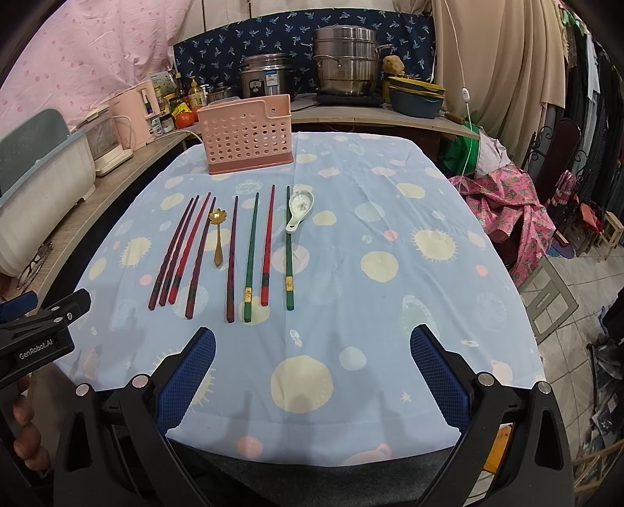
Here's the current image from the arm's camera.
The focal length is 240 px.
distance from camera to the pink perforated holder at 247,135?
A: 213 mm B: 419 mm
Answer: B
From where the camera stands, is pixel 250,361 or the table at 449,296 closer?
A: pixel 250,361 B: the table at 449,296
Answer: A
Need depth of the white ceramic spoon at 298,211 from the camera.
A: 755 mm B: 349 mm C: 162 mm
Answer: B
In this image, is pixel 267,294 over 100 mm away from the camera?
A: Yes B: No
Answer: A
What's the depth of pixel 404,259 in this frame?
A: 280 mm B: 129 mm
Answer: A
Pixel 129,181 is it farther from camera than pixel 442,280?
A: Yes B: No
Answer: A
